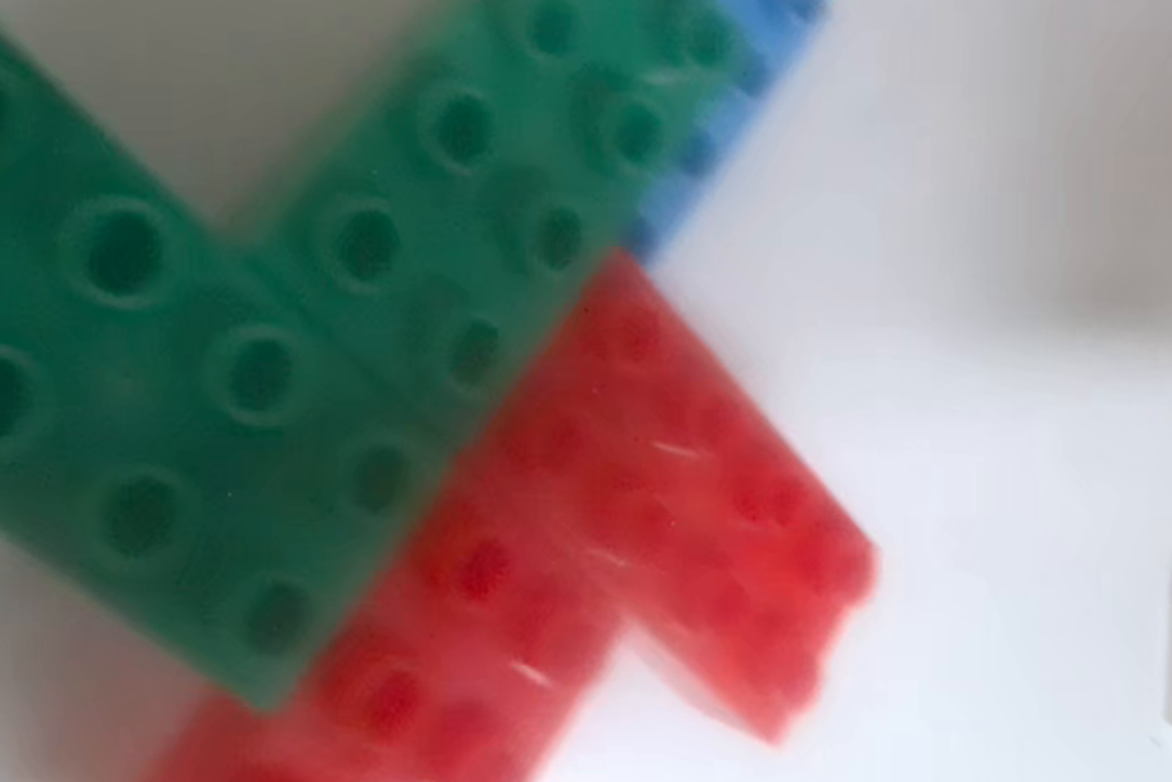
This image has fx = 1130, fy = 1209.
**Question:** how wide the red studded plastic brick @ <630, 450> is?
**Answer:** 3.0 centimetres

